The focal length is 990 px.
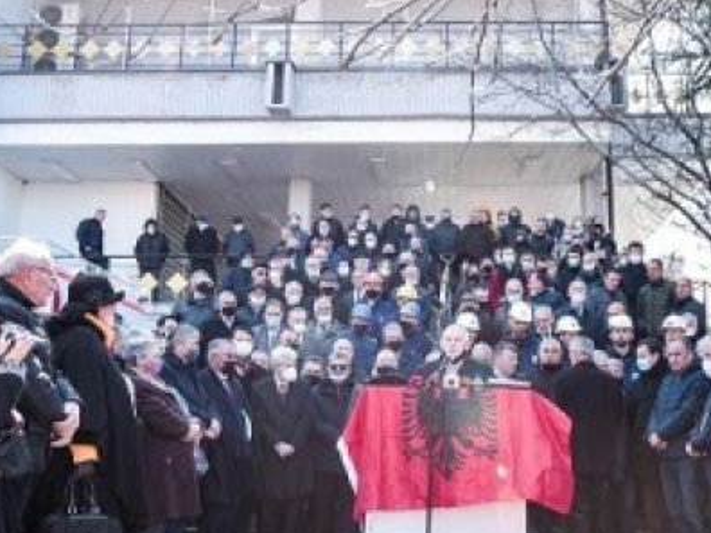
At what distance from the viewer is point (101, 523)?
475 cm

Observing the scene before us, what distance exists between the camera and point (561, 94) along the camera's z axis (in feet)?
49.4

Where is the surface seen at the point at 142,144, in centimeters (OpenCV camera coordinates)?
(-409, -237, 1962)

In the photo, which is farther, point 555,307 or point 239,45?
point 239,45

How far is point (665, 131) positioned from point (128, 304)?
800cm

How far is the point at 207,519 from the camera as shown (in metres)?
8.19

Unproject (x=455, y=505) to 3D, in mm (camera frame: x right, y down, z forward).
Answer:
(623, 1481, 6059)

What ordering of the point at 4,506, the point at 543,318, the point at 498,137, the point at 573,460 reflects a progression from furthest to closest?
the point at 498,137 > the point at 543,318 > the point at 573,460 > the point at 4,506

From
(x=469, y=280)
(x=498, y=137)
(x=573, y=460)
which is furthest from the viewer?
(x=498, y=137)

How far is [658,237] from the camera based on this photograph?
17.9m

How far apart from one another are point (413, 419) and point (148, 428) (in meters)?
1.76

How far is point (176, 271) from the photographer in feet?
64.3

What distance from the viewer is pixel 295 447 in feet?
27.7

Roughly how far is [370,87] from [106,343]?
1411cm

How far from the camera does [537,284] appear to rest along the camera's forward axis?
44.2 feet

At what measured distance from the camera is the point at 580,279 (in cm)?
1396

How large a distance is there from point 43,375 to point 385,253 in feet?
37.7

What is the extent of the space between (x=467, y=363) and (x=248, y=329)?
4721 millimetres

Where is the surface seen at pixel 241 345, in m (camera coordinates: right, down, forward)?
(-1.08, 0.76, 9.62)

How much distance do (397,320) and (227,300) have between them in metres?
2.13

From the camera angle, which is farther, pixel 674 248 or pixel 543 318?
pixel 674 248

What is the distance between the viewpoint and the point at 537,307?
39.5ft
